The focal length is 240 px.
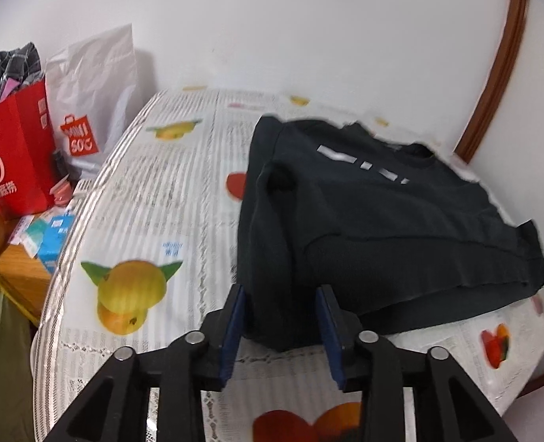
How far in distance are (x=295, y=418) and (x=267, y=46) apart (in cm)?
59.2

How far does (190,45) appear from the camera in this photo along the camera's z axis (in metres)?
0.40

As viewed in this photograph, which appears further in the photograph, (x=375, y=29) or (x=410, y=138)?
(x=410, y=138)

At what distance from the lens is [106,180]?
8.84 inches

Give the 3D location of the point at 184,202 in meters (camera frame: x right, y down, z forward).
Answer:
(-0.083, -0.018, 0.224)

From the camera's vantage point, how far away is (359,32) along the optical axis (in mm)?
409

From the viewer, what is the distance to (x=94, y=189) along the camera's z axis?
0.21 meters

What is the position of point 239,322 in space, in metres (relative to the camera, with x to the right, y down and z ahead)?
(-0.014, 0.043, 0.099)

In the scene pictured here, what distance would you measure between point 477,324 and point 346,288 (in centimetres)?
19.8

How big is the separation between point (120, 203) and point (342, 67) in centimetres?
54.2

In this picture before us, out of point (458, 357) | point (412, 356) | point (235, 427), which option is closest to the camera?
point (412, 356)

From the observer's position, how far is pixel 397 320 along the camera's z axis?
15.9cm

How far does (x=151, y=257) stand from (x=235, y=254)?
6.8cm

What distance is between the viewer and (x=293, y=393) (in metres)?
0.12

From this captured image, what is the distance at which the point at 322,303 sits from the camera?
100 mm

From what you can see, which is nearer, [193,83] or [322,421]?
[322,421]

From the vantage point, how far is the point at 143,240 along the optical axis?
0.18 metres

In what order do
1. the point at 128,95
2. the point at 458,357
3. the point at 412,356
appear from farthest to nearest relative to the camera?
the point at 128,95 → the point at 458,357 → the point at 412,356

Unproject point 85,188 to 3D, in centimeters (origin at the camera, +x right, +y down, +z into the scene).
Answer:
(-38.4, -6.9, 39.4)

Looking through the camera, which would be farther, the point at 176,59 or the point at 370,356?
the point at 176,59

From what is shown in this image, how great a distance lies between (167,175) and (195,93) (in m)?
0.28

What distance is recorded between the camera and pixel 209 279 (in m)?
0.17

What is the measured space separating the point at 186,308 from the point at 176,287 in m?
0.02
